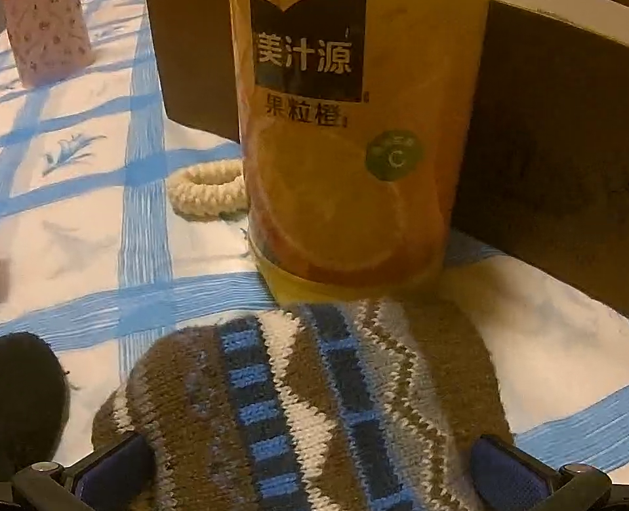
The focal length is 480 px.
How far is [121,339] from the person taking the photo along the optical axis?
0.640ft

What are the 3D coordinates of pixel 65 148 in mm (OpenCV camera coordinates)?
(-182, -84, 324)

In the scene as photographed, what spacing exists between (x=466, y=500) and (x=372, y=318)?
0.217 ft

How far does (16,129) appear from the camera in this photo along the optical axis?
0.361 meters

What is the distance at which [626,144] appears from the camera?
0.162m

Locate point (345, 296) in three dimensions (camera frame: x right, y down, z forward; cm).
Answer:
(1.2, 1.5, 18.6)

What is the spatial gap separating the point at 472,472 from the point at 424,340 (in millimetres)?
47

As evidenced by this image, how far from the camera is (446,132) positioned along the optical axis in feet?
0.502

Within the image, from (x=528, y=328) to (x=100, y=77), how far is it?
43.5 cm

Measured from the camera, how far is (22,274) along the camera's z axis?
0.226 m

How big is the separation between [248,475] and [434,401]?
61mm

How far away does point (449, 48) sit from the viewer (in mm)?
132

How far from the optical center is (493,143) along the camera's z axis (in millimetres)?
205

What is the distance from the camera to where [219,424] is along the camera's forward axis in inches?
5.17

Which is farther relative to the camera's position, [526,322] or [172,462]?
[526,322]

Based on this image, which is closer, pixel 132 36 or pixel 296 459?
pixel 296 459

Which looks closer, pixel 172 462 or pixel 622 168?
pixel 172 462

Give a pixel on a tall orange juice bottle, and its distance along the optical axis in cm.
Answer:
(346,130), 14.2 cm
